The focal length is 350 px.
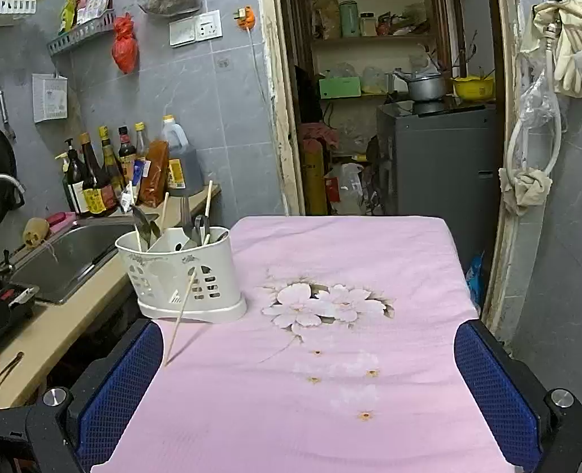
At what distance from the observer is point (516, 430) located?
2.48 inches

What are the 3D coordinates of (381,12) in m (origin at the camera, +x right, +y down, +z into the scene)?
(0.569, -1.427, 1.833)

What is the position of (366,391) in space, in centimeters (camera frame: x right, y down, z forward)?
(8.0, 16.9, 34.6)

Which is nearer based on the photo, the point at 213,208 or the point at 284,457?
the point at 284,457

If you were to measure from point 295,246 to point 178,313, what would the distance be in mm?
268

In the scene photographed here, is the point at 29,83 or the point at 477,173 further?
the point at 477,173

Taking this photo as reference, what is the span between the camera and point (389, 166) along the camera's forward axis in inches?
57.53

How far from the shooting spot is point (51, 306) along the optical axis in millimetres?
548

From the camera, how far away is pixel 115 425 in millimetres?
75

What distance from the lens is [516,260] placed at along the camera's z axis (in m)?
1.009

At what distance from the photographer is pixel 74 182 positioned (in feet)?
3.087

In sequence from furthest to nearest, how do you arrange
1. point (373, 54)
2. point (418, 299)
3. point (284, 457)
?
point (373, 54)
point (418, 299)
point (284, 457)

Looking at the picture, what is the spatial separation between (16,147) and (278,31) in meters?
0.877

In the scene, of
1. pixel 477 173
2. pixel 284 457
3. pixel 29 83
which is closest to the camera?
pixel 284 457

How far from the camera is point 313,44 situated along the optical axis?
1946mm

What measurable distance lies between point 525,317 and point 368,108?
1599 mm

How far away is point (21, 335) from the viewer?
466 mm

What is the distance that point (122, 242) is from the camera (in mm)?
494

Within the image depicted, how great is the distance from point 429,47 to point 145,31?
5.707 ft

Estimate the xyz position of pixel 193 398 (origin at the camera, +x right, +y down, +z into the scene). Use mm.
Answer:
(-114, 189, 362)

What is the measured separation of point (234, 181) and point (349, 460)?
92.5cm

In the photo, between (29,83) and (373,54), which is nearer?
(29,83)

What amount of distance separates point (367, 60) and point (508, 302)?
1688 mm
